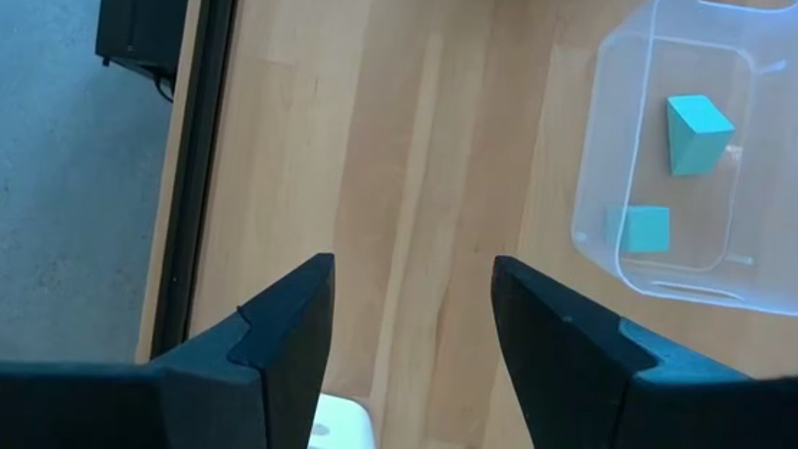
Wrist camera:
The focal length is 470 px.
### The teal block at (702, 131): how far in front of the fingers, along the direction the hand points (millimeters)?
224 mm

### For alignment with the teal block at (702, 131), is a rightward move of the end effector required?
Yep

